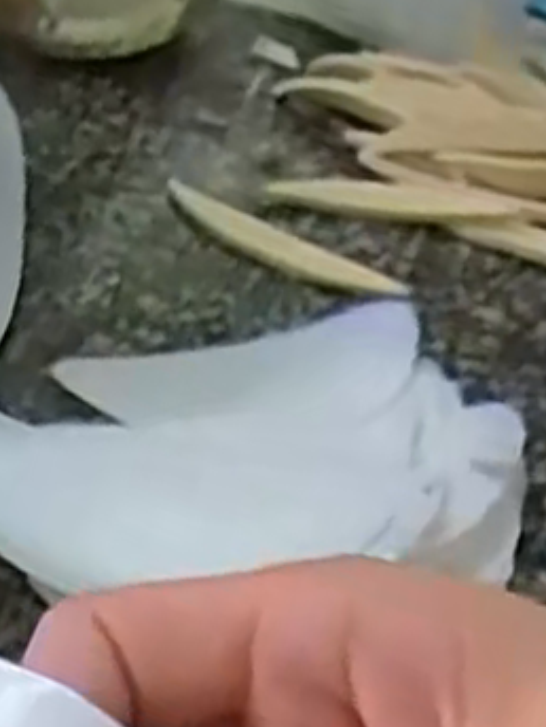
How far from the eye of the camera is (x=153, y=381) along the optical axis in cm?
41.2

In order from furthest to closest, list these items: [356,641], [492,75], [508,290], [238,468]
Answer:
[492,75] > [508,290] > [238,468] > [356,641]

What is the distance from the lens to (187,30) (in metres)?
0.57

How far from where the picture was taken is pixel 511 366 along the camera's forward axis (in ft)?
1.46

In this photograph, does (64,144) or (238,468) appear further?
(64,144)

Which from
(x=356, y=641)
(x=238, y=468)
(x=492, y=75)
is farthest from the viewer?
(x=492, y=75)

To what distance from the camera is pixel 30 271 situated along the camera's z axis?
0.45 meters

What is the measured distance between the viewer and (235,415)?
0.40 metres

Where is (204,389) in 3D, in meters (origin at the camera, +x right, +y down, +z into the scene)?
(-0.020, 0.008, 0.411)

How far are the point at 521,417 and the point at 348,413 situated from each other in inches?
2.06

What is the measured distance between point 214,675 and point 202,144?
13.25 inches

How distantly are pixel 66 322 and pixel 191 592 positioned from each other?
0.788ft

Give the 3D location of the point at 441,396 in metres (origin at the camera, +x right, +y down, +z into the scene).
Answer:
(0.049, 0.009, 0.421)

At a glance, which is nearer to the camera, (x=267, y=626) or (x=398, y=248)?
(x=267, y=626)

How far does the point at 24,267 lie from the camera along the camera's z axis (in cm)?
44.1

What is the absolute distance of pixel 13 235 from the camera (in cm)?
44.0

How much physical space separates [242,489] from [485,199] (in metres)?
0.17

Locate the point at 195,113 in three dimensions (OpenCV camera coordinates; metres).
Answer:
(-0.029, -0.096, 0.530)

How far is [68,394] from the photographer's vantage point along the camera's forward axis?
1.329 ft

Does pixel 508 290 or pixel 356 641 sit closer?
pixel 356 641

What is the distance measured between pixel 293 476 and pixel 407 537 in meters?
0.04

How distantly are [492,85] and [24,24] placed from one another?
18.2 cm

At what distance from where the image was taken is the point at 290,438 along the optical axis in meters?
0.40
